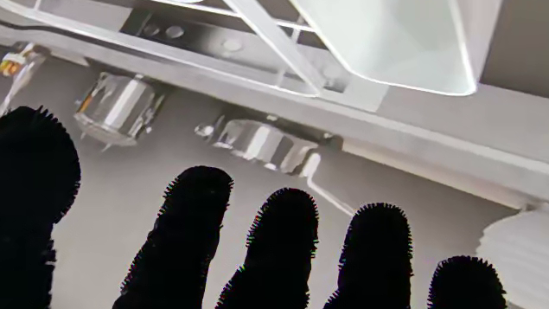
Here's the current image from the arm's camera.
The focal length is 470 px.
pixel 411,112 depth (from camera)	47.3 centimeters
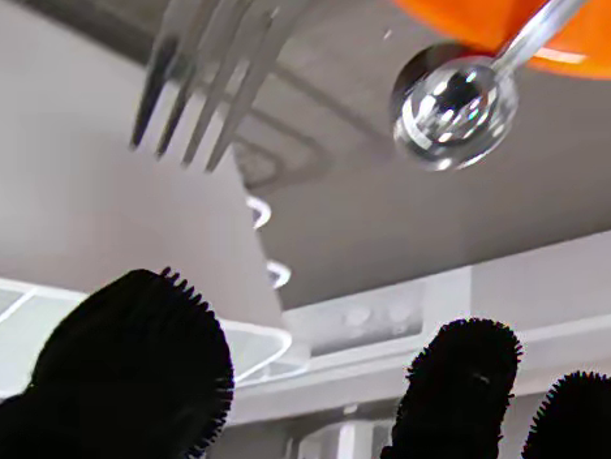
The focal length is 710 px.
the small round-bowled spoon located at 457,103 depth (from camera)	18.2 centimeters
